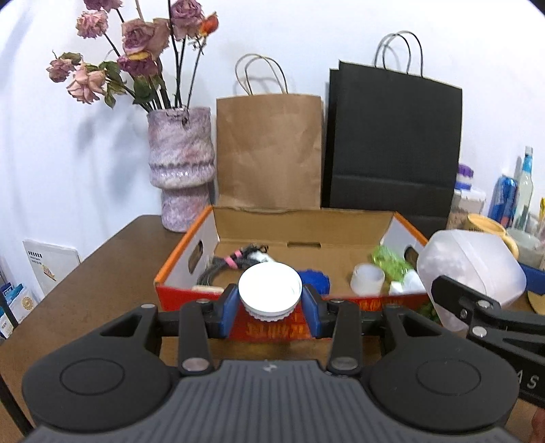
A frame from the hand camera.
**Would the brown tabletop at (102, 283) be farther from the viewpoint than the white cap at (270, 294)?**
yes

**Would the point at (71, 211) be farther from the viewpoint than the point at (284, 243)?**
yes

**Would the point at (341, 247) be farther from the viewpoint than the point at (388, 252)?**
yes

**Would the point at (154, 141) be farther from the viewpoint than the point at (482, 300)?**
yes

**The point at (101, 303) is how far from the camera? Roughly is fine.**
~11 inches

